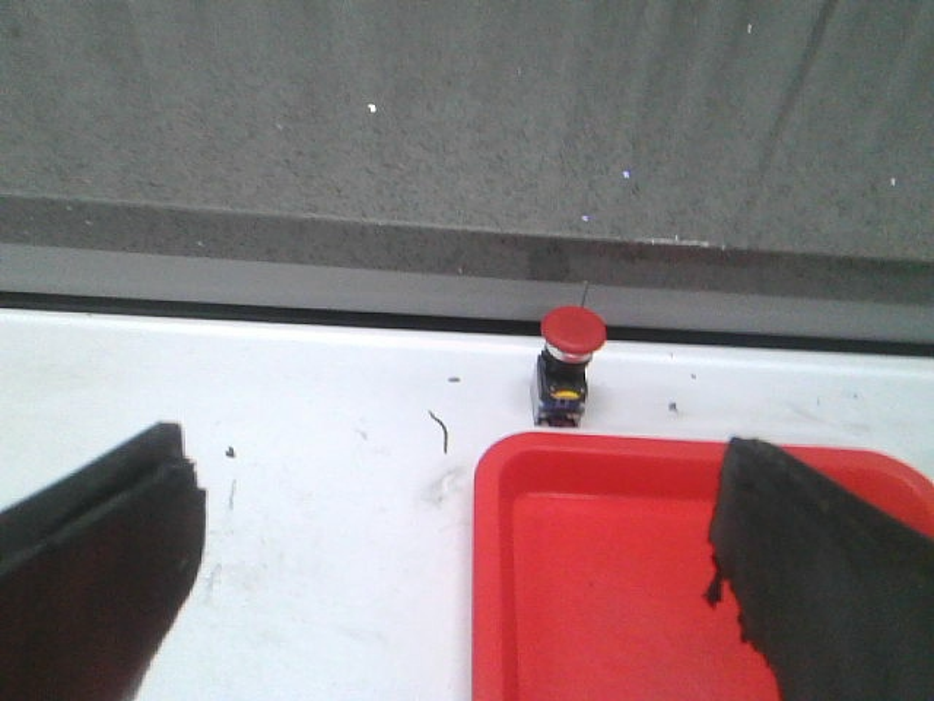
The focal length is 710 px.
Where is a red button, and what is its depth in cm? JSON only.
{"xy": [572, 329], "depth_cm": 42.3}
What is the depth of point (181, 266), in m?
0.49
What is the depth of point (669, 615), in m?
0.37
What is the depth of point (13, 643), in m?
0.06
